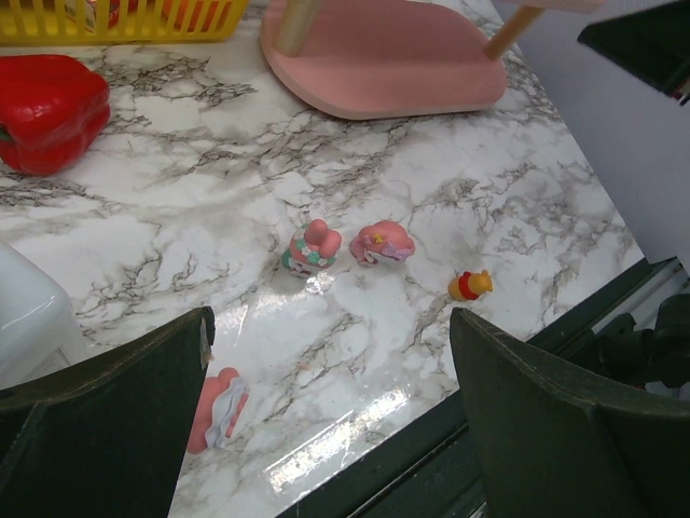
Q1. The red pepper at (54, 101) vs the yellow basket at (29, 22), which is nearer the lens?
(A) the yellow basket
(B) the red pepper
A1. B

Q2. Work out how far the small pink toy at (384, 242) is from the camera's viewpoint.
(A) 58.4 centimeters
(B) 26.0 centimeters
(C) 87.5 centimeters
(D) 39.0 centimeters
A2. D

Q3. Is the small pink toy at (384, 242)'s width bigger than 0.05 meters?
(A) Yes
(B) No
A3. B

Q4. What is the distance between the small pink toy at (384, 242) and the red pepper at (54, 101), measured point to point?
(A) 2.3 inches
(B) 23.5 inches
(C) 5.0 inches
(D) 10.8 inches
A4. D

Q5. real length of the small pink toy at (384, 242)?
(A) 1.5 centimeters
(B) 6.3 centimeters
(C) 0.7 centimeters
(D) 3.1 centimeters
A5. B

